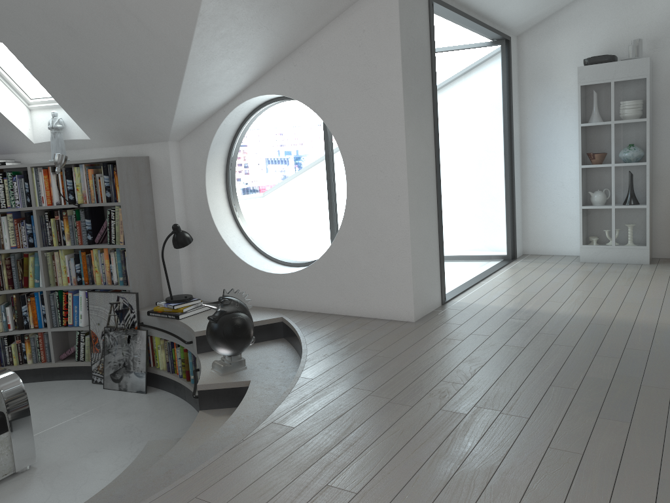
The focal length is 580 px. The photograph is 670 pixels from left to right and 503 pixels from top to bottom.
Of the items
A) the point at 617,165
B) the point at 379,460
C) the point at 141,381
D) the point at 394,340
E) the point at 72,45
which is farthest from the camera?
the point at 617,165

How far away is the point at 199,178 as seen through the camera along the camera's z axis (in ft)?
17.0

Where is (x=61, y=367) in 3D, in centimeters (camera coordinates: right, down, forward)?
(-259, 127, 551)

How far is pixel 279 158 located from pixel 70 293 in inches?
1178

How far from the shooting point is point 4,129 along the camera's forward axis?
5256 mm

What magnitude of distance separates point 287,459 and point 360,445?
312 mm

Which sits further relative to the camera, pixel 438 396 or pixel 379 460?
pixel 438 396

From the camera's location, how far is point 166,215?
17.4ft

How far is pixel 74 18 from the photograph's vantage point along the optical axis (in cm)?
380

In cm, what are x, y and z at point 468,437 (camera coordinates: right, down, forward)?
(57, 86, 245)

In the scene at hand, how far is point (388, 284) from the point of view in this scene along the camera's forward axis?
14.1ft

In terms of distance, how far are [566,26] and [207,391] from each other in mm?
5216

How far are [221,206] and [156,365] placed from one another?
1532 millimetres

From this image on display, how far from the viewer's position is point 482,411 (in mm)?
2686

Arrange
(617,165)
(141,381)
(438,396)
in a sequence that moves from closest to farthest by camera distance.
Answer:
(438,396)
(141,381)
(617,165)

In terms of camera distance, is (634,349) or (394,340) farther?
(394,340)

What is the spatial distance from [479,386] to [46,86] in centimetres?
406

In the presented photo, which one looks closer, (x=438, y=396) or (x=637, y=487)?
(x=637, y=487)

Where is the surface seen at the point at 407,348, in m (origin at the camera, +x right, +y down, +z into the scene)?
(0.46, 0.72, 3.66)

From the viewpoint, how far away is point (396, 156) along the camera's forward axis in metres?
4.13

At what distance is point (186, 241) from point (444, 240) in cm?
2401

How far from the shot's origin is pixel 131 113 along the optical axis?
4.84m

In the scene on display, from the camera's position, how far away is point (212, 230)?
5197mm
